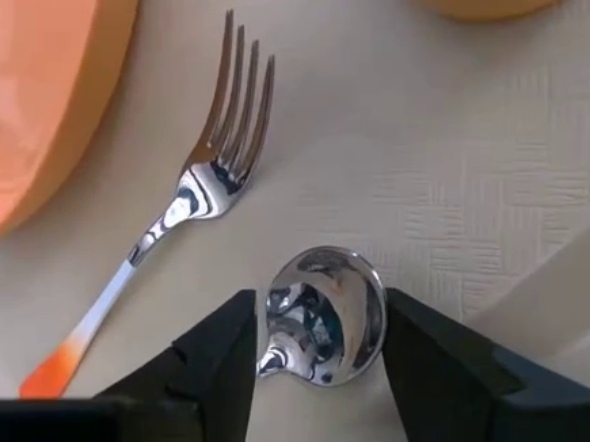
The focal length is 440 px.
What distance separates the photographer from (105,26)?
144mm

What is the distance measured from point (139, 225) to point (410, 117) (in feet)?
0.351

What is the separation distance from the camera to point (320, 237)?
12.7 cm

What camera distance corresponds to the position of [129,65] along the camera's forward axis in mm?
166

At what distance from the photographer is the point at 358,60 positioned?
0.120 meters

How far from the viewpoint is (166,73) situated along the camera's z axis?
0.157 m

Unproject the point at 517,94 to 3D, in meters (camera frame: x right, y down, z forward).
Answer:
(0.050, -0.028, 0.101)

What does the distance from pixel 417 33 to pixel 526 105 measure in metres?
0.032

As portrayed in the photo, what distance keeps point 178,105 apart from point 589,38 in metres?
0.119

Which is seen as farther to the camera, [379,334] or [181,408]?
[379,334]

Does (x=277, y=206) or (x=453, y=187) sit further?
(x=277, y=206)

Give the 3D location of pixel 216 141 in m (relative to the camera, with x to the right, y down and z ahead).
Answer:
(-0.026, -0.026, 0.145)

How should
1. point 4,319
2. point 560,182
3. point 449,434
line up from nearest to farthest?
point 449,434 → point 560,182 → point 4,319

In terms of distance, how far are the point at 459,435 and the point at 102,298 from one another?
0.147 m

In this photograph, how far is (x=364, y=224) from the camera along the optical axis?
0.120 metres

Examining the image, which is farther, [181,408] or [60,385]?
[60,385]

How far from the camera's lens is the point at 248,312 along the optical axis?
0.089 meters

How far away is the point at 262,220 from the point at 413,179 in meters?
0.048

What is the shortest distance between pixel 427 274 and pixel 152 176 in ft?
0.341

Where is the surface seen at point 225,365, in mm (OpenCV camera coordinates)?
(-11, 22, 67)

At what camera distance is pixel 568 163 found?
96mm

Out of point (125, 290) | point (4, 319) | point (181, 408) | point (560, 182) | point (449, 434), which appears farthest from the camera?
point (4, 319)

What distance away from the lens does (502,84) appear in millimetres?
102
